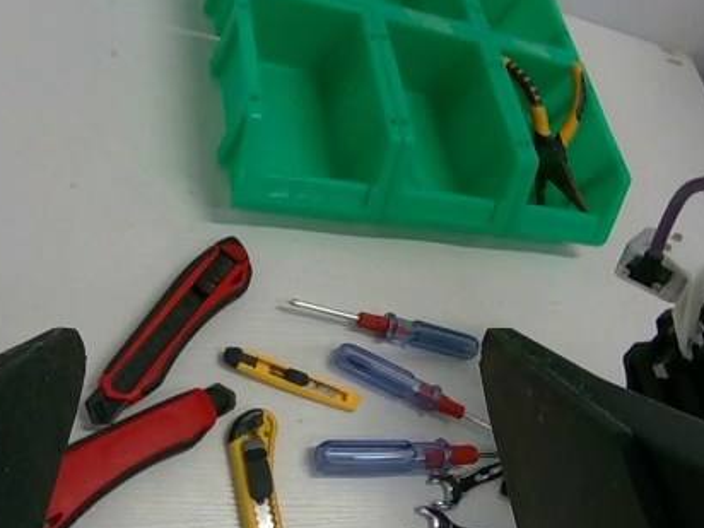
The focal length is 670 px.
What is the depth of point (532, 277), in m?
0.59
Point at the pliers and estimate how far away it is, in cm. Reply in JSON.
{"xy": [551, 147], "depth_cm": 60.6}
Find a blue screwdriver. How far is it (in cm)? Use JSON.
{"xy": [422, 335], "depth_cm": 50.1}
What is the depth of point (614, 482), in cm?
8.8
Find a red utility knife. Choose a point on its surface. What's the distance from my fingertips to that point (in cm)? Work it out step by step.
Where the fingertips would meet: pixel (280, 341), depth ~ 14.9 cm
Red utility knife: pixel (217, 277), depth ~ 44.7 cm
Forward = object depth - fingertip depth = 44.7 - 14.9 = 29.8 cm
Right of the fingertips ~ -5.4 cm
Down from the fingertips ~ -1.0 cm
Total distance = sqrt(forward**2 + right**2 + down**2) = sqrt(29.8**2 + (-5.4)**2 + (-1.0)**2) = 30.3 cm
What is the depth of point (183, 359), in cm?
42.8
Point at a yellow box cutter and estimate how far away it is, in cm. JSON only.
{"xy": [252, 440], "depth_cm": 40.8}
